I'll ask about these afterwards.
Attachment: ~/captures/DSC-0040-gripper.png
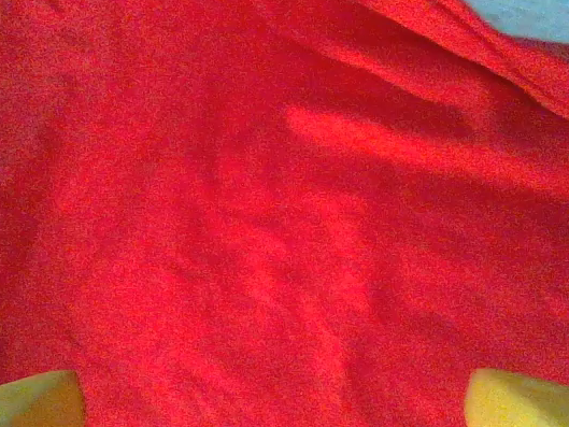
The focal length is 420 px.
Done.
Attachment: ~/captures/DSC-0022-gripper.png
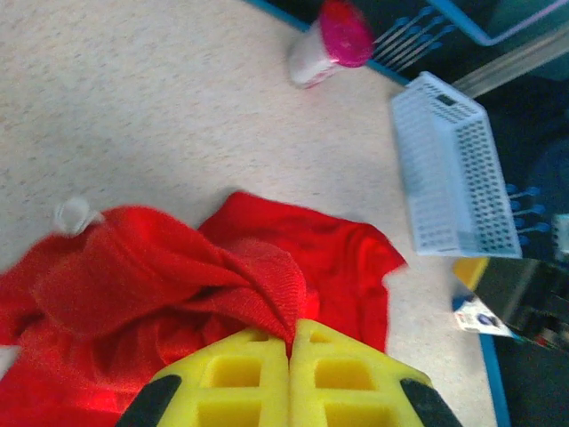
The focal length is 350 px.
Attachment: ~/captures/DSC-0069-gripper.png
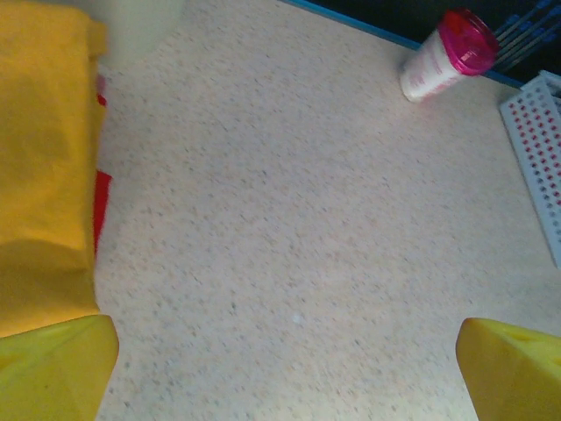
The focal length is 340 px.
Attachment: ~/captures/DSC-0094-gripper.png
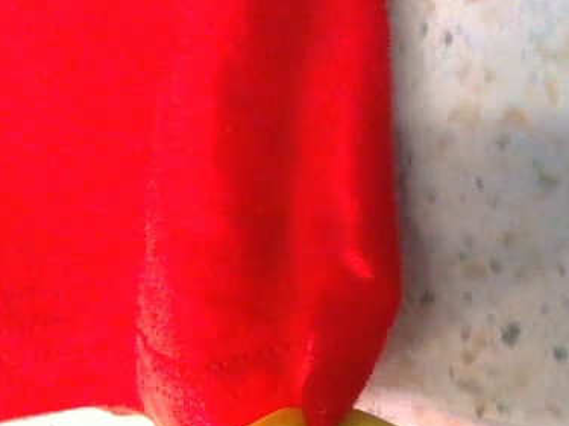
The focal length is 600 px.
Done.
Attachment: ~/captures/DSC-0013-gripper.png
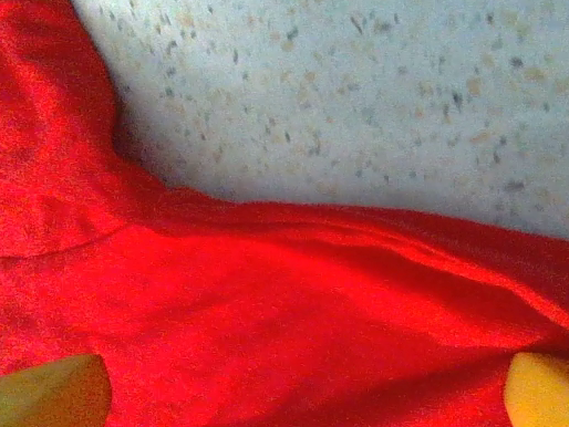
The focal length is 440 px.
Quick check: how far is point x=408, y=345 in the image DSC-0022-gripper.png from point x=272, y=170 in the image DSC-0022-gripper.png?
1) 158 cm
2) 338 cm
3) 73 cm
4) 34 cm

4) 34 cm

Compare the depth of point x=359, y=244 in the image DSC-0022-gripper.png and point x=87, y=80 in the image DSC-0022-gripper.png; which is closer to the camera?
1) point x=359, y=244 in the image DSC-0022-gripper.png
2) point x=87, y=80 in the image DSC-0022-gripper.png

2) point x=87, y=80 in the image DSC-0022-gripper.png

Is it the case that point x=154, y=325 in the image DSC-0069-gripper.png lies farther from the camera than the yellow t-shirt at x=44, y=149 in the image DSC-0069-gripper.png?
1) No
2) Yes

2) Yes

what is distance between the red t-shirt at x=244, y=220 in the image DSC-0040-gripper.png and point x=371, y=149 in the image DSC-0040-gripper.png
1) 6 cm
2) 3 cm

1) 6 cm

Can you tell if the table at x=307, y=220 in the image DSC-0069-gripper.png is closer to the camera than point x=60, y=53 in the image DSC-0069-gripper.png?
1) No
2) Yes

1) No

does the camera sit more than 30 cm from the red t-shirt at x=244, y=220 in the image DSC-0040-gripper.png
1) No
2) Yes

1) No

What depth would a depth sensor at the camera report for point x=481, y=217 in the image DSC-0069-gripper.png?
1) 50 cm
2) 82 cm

1) 50 cm

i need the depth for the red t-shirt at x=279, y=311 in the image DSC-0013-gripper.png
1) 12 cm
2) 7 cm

1) 12 cm

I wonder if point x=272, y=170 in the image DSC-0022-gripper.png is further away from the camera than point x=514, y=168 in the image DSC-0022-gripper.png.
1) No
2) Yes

1) No

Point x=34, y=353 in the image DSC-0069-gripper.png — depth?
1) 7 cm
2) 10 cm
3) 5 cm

1) 7 cm

